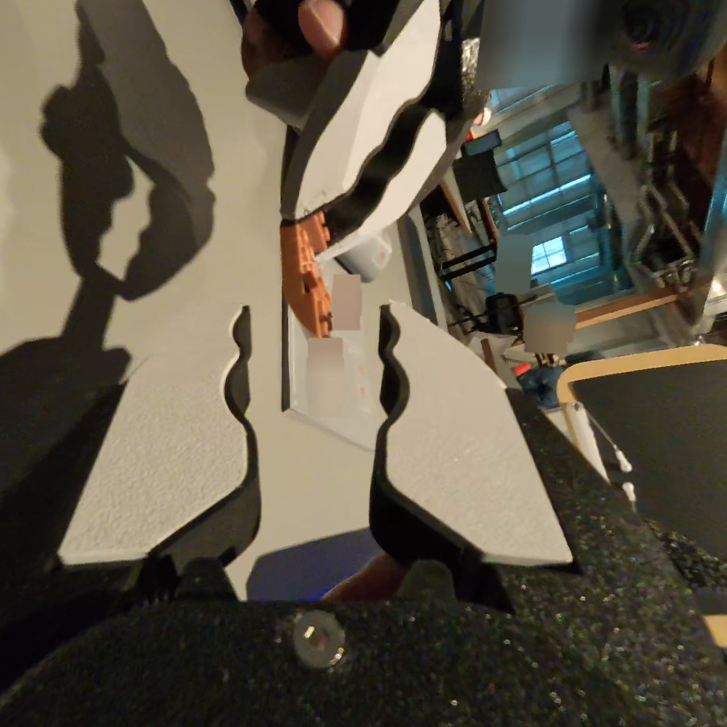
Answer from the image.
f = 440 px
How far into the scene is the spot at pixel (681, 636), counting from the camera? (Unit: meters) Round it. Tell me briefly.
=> I'd say 0.06 m.
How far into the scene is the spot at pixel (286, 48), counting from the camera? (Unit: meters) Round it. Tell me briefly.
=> I'd say 0.18 m.
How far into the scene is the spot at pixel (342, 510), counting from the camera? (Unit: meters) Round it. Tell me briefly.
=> I'd say 0.32 m.
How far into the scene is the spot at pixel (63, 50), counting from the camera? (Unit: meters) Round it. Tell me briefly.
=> I'd say 0.20 m.
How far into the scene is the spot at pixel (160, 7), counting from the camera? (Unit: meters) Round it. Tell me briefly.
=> I'd say 0.28 m.
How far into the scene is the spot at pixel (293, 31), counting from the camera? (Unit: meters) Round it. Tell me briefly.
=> I'd say 0.17 m.
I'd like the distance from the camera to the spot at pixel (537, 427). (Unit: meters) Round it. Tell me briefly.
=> 0.09 m or so.
